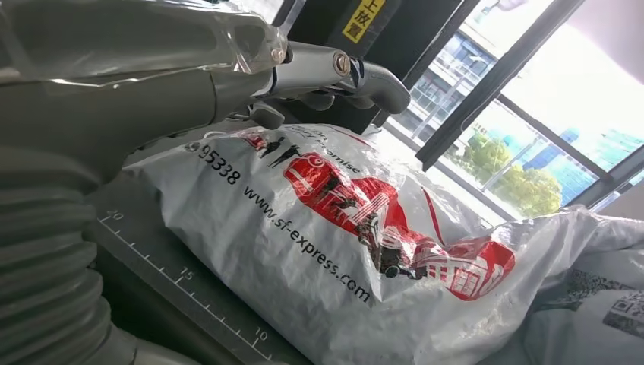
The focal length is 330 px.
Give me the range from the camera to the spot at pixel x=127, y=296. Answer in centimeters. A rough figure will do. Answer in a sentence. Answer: The spot at pixel x=127, y=296 lies at roughly 16 cm from the camera.
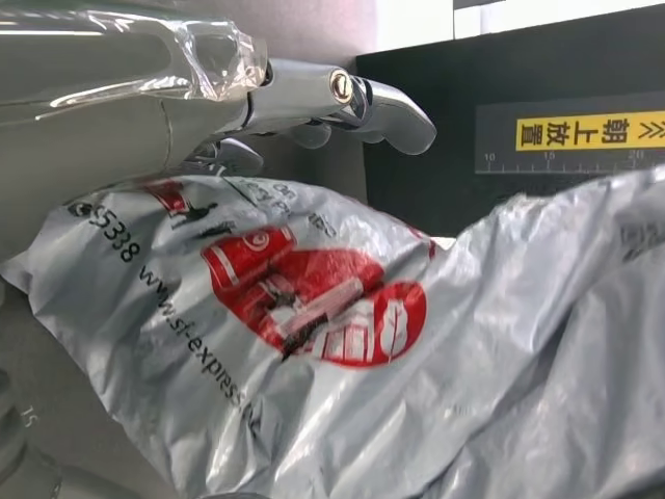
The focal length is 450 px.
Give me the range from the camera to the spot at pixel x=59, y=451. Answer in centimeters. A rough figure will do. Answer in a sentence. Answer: The spot at pixel x=59, y=451 lies at roughly 17 cm from the camera.
